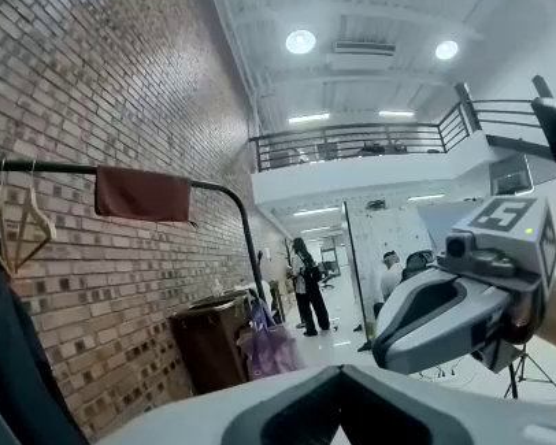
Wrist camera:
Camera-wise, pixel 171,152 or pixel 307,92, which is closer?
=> Pixel 171,152
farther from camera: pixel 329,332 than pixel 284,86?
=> No
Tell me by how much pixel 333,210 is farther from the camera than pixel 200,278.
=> Approximately 3.73m
